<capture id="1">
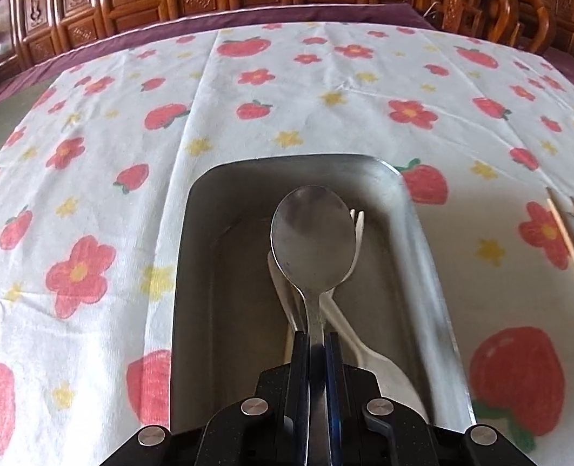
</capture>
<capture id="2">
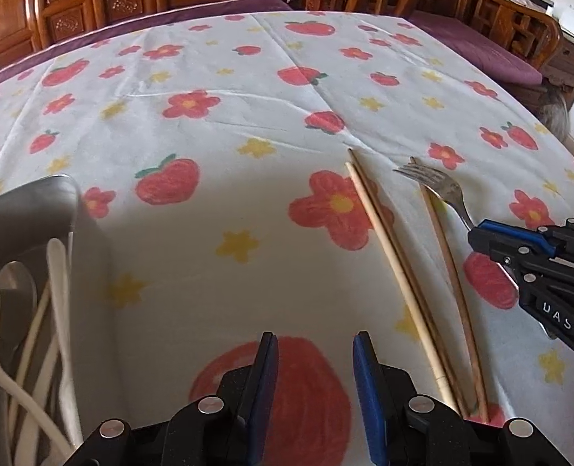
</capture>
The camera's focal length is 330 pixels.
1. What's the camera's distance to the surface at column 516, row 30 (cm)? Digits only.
88.1
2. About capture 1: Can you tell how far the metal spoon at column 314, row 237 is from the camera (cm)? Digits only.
14.7
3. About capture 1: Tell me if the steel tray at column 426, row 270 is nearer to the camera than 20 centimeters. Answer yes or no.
yes
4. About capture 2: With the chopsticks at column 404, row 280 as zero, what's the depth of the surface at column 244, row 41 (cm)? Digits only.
21.5
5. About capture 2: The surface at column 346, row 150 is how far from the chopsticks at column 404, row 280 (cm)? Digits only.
12.2
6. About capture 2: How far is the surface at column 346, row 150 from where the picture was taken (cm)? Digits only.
26.0
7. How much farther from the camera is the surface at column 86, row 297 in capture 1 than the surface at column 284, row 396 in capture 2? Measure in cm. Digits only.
5.8
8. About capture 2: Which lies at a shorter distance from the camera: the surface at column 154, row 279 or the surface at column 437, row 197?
surface at column 154, row 279
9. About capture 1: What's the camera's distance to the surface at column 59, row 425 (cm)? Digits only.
14.9
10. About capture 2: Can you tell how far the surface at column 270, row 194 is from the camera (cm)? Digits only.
22.5
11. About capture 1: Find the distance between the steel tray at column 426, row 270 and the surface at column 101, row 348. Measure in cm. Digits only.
19.9
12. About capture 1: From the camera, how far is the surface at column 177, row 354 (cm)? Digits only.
13.0
